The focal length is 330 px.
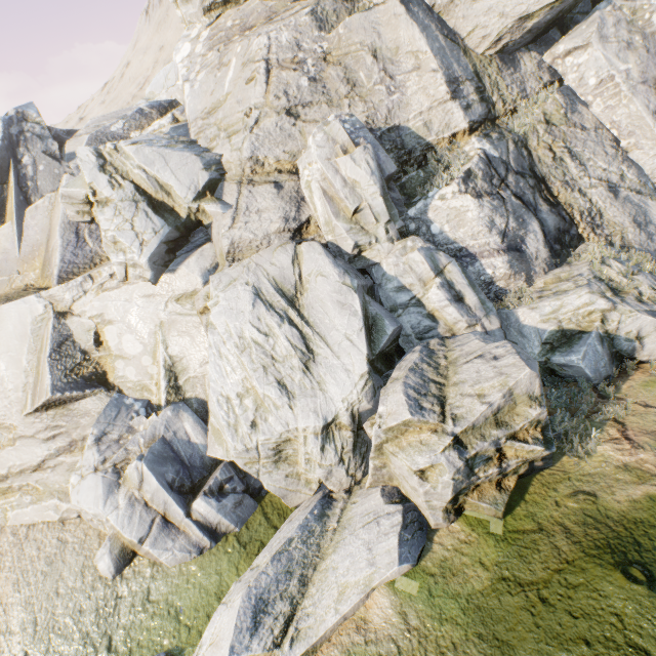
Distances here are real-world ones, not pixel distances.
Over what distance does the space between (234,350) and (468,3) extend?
13293 mm

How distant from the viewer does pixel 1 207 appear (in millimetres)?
13102

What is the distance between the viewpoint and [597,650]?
4.29 metres

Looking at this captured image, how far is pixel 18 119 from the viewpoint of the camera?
13727 millimetres

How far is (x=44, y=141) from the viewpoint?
13.4 meters

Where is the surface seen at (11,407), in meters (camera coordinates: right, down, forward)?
(-10.08, 2.53, 10.46)

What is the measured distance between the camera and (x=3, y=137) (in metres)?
13.4

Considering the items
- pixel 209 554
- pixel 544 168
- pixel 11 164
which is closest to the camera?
pixel 209 554

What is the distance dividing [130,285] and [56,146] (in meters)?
7.80

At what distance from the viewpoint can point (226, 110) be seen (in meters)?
11.9

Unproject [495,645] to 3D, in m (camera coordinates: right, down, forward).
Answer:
(2.42, 4.59, 4.75)

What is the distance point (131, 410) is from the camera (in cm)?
966

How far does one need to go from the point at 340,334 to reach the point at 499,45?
11418mm

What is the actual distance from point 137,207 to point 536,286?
1226 centimetres

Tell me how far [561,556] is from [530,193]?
933 cm

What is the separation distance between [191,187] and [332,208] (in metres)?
4.96

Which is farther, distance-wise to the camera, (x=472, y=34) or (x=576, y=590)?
(x=472, y=34)

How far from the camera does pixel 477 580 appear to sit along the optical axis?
547cm

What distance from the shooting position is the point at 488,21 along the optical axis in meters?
10.6

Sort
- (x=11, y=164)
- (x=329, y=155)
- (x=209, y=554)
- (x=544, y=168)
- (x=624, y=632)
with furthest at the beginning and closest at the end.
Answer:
(x=11, y=164) > (x=544, y=168) > (x=329, y=155) > (x=209, y=554) > (x=624, y=632)

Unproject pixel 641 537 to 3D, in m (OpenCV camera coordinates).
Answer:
(4.86, 3.25, 5.09)

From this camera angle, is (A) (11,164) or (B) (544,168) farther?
(A) (11,164)

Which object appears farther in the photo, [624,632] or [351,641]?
[351,641]
